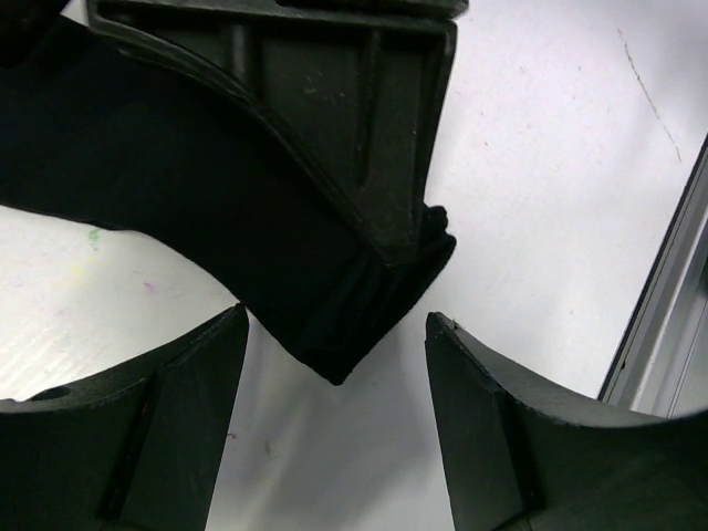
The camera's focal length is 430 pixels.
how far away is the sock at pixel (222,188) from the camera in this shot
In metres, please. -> 0.182 m
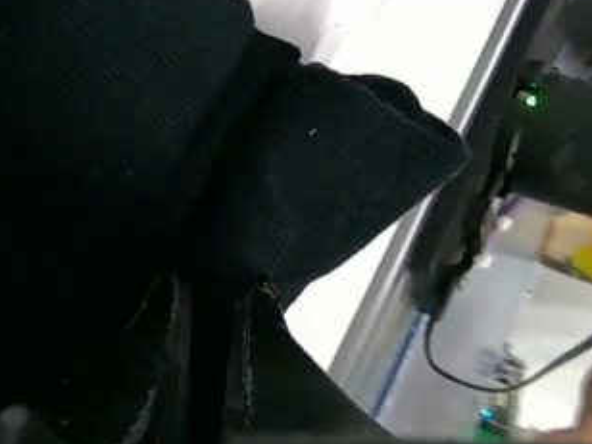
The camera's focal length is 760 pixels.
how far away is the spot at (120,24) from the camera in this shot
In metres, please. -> 0.107 m
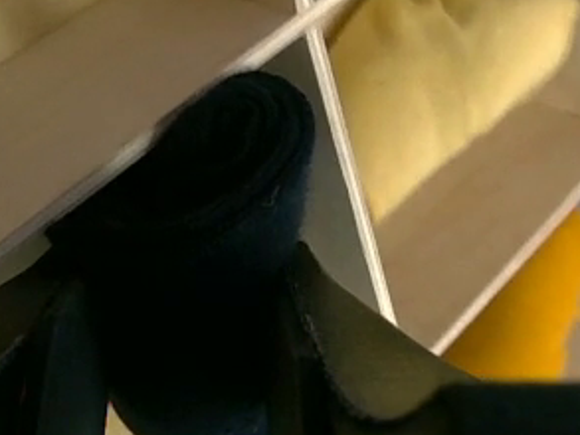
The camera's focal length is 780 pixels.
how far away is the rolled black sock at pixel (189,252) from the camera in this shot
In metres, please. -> 0.108 m
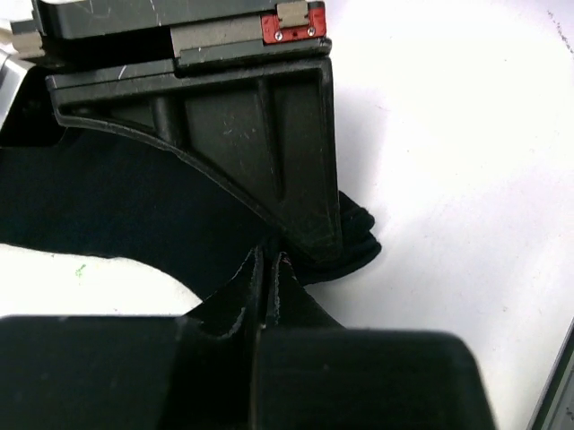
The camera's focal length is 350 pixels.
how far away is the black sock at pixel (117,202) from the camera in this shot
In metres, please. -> 0.189 m
